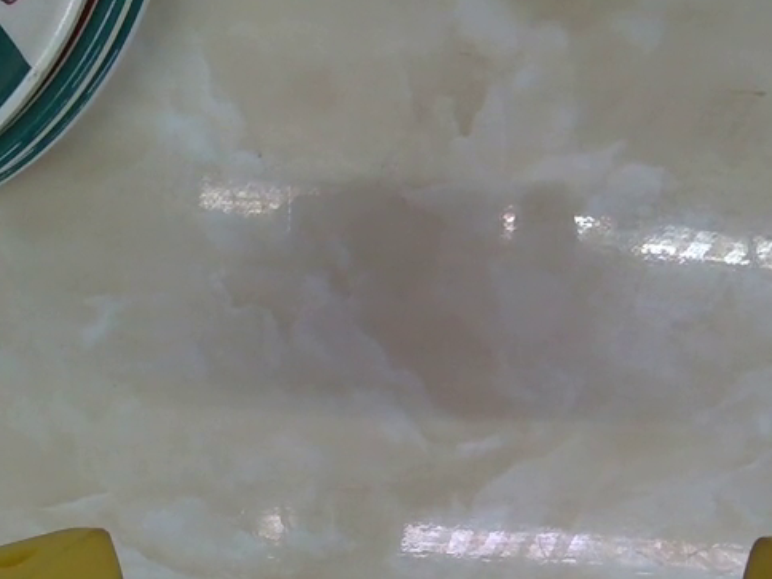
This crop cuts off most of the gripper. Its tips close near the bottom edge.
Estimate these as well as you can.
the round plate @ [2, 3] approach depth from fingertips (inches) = 2.9
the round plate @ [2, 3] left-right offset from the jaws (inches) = left 3.5
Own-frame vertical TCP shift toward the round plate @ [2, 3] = up
